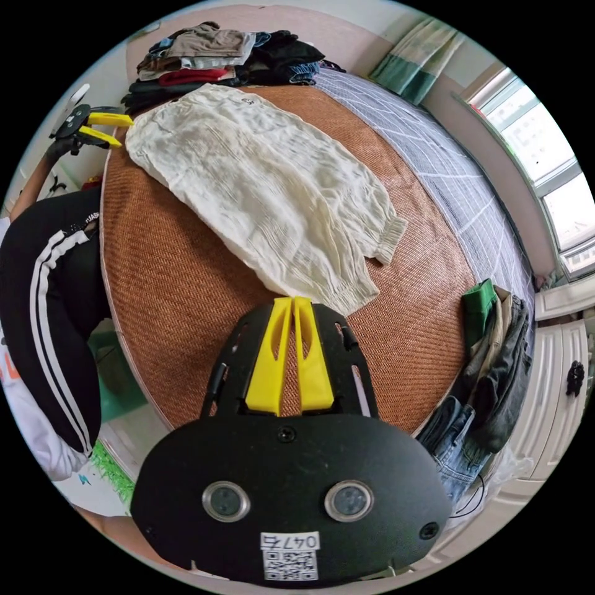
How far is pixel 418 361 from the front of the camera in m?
0.258

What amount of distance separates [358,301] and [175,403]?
0.292m

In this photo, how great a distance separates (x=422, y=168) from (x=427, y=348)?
55.7cm

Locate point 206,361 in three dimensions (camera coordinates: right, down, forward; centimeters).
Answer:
(-11.4, 7.2, 18.7)

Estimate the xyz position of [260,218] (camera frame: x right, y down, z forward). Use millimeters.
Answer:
(-53, -112, 216)

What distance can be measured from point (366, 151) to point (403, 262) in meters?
0.306

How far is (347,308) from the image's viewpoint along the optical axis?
0.240 meters

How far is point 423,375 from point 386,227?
0.925 ft

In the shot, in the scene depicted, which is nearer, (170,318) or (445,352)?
(170,318)

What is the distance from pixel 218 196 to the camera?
0.207 m

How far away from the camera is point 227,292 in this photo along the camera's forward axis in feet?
0.666

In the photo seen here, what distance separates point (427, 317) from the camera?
0.279 metres

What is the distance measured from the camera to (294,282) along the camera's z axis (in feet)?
0.728

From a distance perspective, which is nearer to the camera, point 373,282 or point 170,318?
point 170,318

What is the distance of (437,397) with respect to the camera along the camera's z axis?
0.846 ft

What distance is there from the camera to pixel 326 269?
9.12 inches

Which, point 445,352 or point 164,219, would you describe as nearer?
point 164,219

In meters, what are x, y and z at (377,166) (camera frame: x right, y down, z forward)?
(0.183, -0.322, 0.317)

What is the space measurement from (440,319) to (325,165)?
376mm

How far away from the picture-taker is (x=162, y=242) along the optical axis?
186mm

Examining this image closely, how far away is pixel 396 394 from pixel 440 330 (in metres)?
0.163
